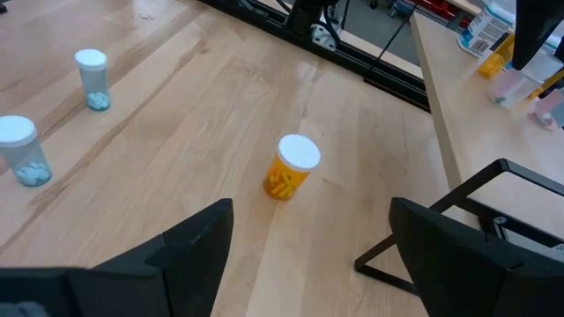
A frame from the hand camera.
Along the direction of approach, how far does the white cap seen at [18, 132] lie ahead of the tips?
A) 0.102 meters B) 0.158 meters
A)
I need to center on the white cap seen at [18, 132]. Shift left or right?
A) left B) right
A)
